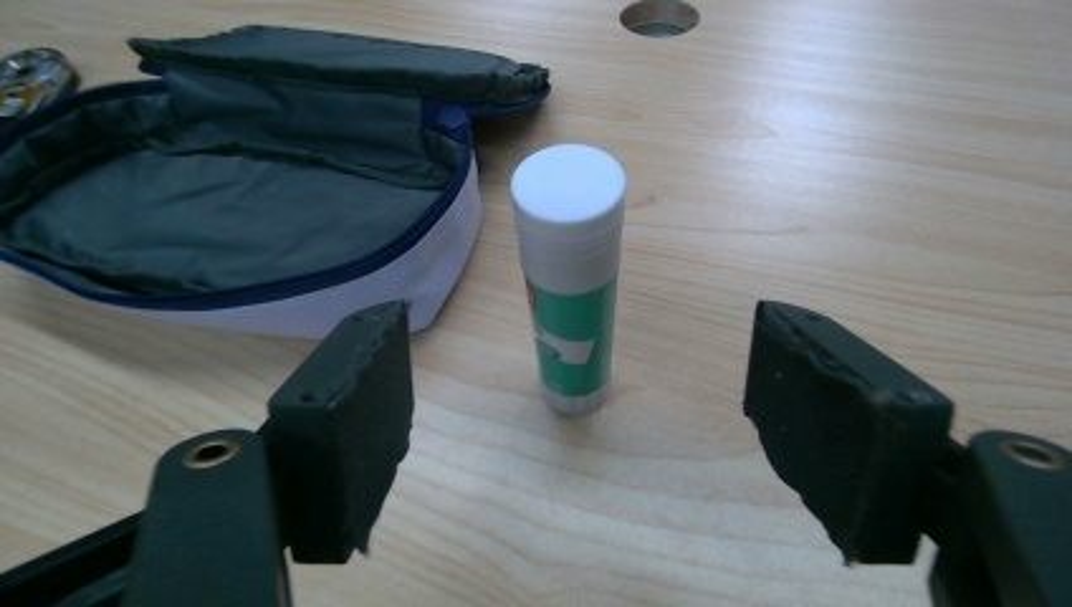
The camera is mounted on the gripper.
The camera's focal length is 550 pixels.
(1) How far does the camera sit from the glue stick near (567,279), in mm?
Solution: About 133 millimetres
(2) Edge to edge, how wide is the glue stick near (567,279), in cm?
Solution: About 2.3 centimetres
